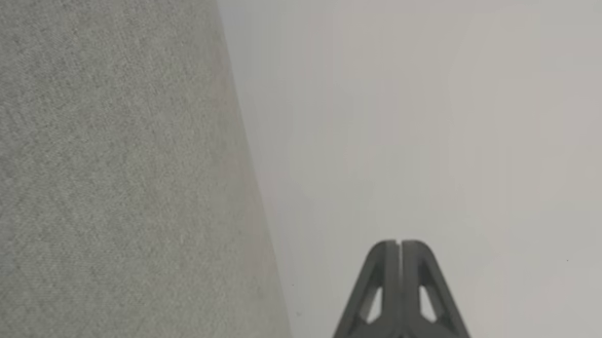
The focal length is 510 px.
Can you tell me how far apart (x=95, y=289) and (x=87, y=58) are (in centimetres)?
9.2

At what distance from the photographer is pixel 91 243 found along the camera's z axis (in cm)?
22.0

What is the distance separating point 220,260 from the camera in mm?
344

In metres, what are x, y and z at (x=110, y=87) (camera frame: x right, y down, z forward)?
(-0.079, -0.034, 0.233)

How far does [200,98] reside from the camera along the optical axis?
328mm

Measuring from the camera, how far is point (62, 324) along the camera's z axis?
203mm

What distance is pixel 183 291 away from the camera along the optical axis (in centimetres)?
29.0

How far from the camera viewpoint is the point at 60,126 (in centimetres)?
20.4

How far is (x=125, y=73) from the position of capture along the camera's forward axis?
246 millimetres

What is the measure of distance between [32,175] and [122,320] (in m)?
0.080

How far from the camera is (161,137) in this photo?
0.900 feet

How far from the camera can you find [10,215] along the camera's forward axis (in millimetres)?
182

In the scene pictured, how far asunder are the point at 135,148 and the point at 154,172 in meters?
0.020

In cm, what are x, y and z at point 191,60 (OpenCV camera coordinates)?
(-6.3, -6.4, 31.6)

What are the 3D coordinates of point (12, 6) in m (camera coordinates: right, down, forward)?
(-0.093, -0.053, 0.183)
